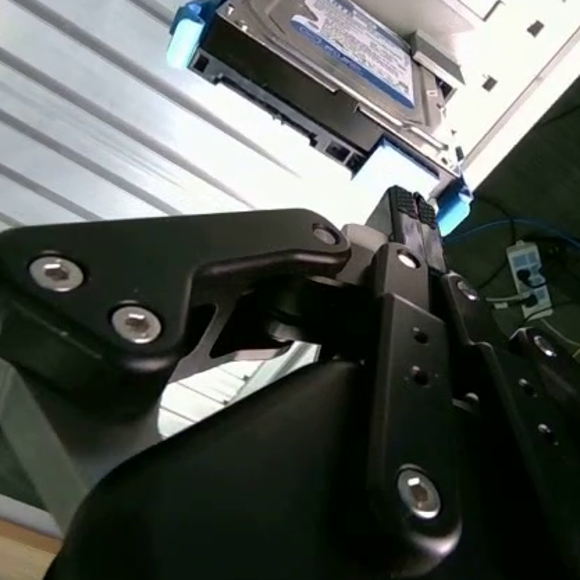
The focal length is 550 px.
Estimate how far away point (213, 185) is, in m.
0.380
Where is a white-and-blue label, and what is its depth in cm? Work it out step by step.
Location: (342, 29)
Edge pixels: (304, 3), (412, 78)
Size in pixels = √((412 − 304)² + (78 − 3)²) = 131 px
True size ≈ 5.8 cm
Distance = focal length × true size ÷ size in pixels = 550 × 5.8 ÷ 131 = 24.4 cm
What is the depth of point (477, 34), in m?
0.313
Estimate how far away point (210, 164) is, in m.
0.371
